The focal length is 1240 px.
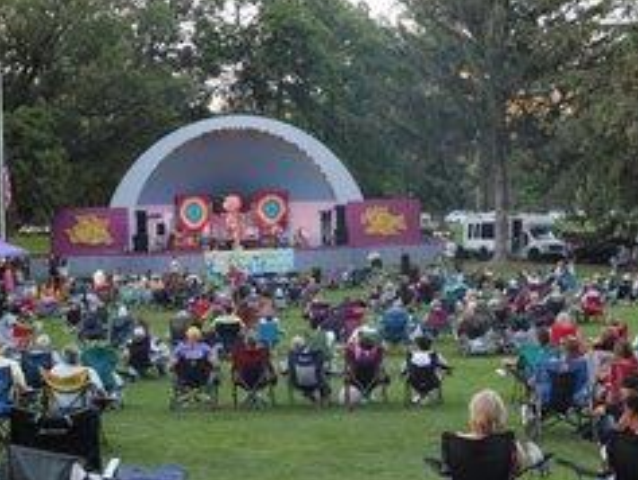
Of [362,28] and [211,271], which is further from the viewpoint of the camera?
[362,28]

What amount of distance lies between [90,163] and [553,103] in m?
18.2

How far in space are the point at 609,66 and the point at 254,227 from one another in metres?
13.7

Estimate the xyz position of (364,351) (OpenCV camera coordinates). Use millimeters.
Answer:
(523, 1292, 14438)

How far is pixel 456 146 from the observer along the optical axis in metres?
55.8

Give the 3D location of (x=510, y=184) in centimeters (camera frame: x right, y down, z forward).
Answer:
(809, -236, 5330)

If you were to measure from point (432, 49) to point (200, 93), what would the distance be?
1211 cm

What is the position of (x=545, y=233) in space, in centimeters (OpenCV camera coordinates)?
(863, -27, 4819)

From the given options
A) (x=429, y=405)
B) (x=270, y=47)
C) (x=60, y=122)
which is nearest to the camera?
(x=429, y=405)

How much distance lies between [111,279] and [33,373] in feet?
64.6

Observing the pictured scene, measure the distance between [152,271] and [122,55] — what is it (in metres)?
13.7

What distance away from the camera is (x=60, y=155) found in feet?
145

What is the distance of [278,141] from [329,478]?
3684 cm

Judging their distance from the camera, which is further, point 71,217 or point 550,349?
point 71,217

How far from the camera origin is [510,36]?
1905 inches

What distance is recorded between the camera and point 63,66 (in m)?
48.4

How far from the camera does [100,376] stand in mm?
14089

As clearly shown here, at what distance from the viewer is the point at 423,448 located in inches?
454

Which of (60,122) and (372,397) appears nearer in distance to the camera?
(372,397)

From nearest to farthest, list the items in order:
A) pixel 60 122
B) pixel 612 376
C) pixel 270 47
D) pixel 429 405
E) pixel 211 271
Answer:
pixel 612 376 → pixel 429 405 → pixel 211 271 → pixel 60 122 → pixel 270 47

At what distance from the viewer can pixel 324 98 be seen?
5697 centimetres

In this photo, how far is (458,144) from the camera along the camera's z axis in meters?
55.3

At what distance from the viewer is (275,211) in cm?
4492
